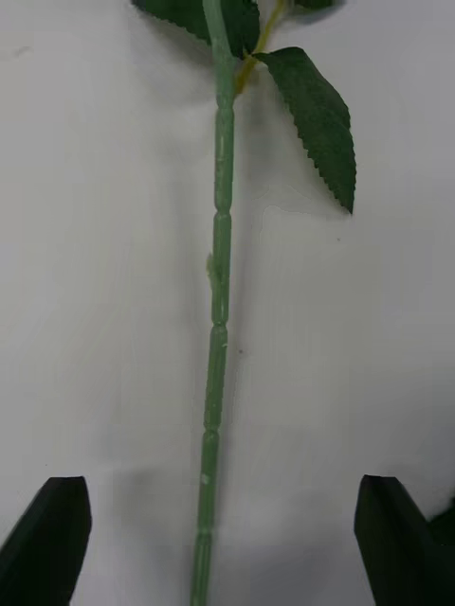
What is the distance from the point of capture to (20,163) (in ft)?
0.43

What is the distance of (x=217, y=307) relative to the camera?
12.4cm

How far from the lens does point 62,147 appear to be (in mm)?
132

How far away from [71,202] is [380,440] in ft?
0.43

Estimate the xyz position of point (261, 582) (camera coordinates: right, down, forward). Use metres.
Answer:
(0.012, 0.091, 0.120)

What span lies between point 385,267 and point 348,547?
9.2cm

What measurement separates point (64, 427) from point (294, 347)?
8.2cm

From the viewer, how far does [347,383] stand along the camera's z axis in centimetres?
12.2

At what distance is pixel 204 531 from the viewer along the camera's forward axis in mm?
121

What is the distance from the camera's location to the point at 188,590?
121mm

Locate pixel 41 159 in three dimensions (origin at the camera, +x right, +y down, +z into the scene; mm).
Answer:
(-66, -52, 132)

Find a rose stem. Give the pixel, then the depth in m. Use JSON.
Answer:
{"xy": [218, 312], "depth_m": 0.124}

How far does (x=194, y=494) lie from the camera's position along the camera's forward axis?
0.12m

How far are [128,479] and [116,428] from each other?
1.7 cm

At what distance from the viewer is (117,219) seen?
12.9cm
